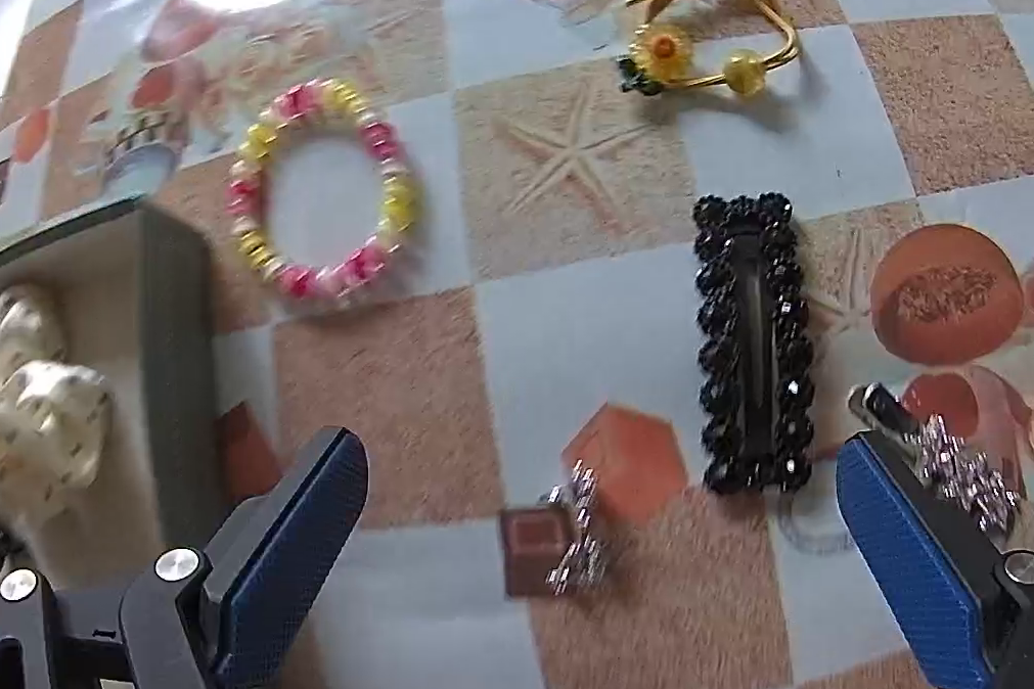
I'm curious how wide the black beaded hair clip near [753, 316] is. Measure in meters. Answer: I'd put it at 0.029 meters.
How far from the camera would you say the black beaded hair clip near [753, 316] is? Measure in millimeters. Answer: 158 millimeters, roughly.
